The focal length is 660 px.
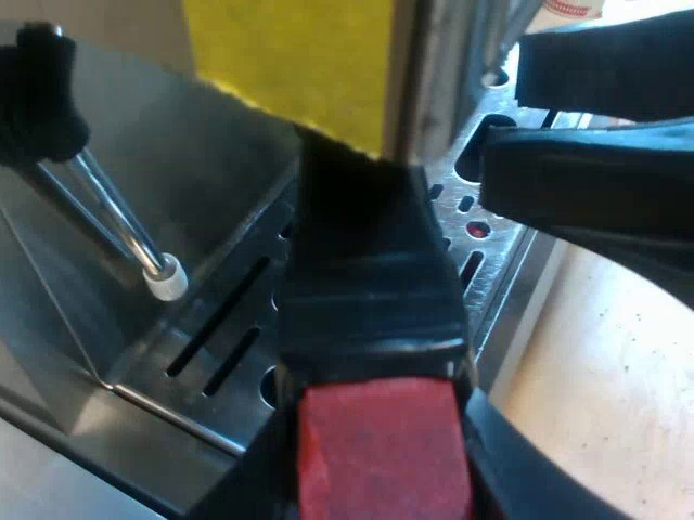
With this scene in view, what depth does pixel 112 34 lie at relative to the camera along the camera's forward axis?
85 millimetres

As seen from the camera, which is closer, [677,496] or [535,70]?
[535,70]

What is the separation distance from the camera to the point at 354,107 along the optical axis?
0.08 meters

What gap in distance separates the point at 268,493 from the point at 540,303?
0.803ft

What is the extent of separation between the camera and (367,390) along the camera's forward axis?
89mm

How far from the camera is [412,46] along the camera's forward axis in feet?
0.22

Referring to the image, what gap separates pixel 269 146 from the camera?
11.68 inches

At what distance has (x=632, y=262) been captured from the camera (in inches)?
6.54

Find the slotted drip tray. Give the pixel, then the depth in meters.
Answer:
(163, 368), 0.250 meters

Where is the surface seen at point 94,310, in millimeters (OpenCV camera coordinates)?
(-89, 12, 225)

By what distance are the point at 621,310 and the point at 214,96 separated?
236mm

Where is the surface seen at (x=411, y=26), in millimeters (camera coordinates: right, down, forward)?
(6, -25, 66)

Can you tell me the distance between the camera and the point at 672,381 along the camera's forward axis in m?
0.33

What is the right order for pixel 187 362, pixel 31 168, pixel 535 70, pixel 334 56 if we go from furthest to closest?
pixel 187 362, pixel 535 70, pixel 31 168, pixel 334 56

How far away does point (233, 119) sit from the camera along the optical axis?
265 millimetres

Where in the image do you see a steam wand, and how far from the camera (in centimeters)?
[114, 218], 20.4 centimeters

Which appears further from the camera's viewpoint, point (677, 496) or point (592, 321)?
point (592, 321)

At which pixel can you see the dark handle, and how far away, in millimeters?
(369,272), 92 millimeters

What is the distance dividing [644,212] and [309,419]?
0.343 feet

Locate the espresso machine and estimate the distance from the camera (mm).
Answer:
(218, 163), 263 mm

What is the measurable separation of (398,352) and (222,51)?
44 millimetres
